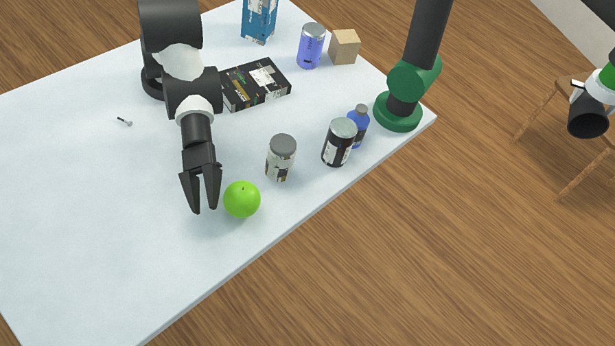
(1) camera to the spot at pixel x=419, y=205 distance pls
Roughly is fine.
Solution: I'd estimate 2.3 meters.
(2) Verify: the cup at x=587, y=121 has smaller depth from the camera than the can at x=310, y=45. Reply YES or NO.
Solution: YES
(3) So how far is the can at x=310, y=45 from the box at x=344, y=47? Roughly is fine.
Solution: They're about 0.1 meters apart.
(4) What's the camera's distance to the box at x=344, y=47? Roughly is fine.
Solution: Approximately 1.4 meters.
(5) how far is it the jar at x=280, y=157 to the cup at x=587, y=121
Roughly is fine.
Solution: It comes to 0.7 meters.
(6) Does the spot at pixel x=484, y=284 lie farther from the camera than the jar at x=280, y=157? Reply YES or NO.
Solution: YES
(7) depth of the spot at pixel x=443, y=20
Roughly is fine.
Solution: Roughly 1.1 meters.
(8) I want the one farther from the camera, the spot at pixel x=246, y=182 or the spot at pixel x=459, y=120.
Solution: The spot at pixel x=459, y=120 is deeper.
